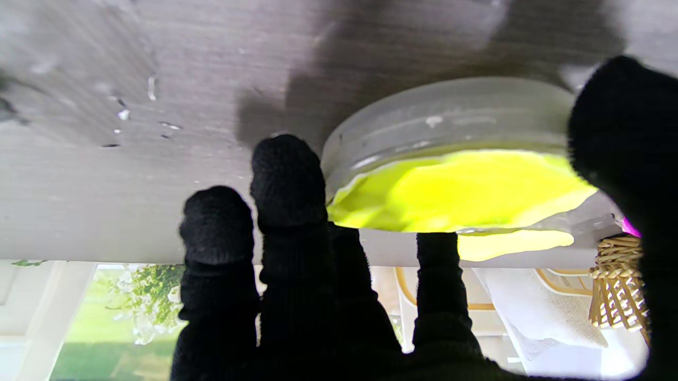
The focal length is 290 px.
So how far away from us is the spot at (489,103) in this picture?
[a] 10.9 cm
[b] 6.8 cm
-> [b]
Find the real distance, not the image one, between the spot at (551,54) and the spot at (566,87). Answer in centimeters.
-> 1.5 cm
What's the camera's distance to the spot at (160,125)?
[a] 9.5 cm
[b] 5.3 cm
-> [a]
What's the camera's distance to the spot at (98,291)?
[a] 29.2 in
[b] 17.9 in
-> [b]
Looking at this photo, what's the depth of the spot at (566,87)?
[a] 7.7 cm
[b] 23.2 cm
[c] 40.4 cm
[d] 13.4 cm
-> [a]
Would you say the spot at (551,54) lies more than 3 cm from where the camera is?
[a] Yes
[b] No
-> [a]
